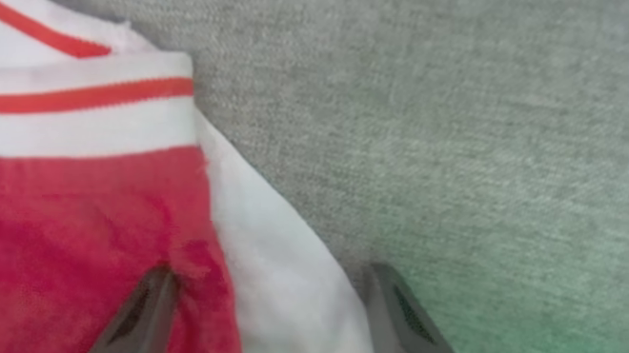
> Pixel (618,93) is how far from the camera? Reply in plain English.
It's roughly 9.4 centimetres from the lens.
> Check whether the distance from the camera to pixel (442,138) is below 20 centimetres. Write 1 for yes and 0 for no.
1
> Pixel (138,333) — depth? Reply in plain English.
About 8.1 centimetres.
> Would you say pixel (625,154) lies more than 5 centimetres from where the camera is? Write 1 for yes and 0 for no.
1
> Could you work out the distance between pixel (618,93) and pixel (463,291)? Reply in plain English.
The distance is about 4.6 centimetres.
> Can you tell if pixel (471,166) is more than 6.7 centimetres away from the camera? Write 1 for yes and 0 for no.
1
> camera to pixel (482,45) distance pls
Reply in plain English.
Approximately 9.7 centimetres.
